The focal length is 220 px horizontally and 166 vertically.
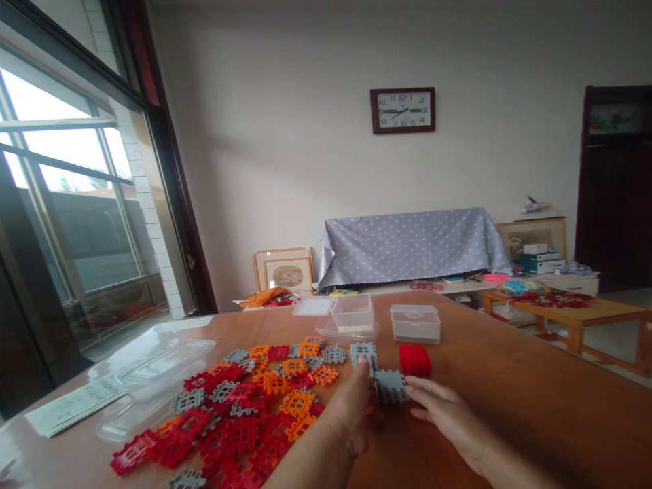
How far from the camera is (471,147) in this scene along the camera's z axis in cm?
191.7

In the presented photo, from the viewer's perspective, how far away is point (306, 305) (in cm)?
62.4

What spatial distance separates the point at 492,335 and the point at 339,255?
1.130 metres

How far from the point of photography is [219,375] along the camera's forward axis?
49.4cm

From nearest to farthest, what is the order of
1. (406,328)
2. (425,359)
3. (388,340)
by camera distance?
(425,359), (406,328), (388,340)

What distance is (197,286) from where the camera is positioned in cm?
159.2

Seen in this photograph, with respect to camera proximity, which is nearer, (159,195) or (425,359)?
(425,359)

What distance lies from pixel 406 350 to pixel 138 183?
1.957 metres

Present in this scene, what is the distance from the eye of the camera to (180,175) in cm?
152.2

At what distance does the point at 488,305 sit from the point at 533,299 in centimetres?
29.2

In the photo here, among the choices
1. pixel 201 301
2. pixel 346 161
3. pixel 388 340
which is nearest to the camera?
pixel 388 340

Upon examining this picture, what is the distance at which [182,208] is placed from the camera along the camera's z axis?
1.504 m

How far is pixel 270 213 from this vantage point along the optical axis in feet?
6.254

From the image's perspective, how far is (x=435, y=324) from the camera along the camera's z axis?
0.552 meters

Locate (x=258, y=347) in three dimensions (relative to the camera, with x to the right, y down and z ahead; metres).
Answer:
(-0.193, 0.395, 0.606)

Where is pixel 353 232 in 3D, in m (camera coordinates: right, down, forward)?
(0.205, -0.119, 1.616)

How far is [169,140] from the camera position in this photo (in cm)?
144.3

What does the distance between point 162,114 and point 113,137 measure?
7.388 feet

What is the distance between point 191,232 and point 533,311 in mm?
2333

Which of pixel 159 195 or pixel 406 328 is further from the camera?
pixel 159 195

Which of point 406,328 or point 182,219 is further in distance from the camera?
point 182,219

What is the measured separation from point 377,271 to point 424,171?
128.1cm

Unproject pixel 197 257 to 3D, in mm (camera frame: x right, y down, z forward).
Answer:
(-949, 131, 1591)
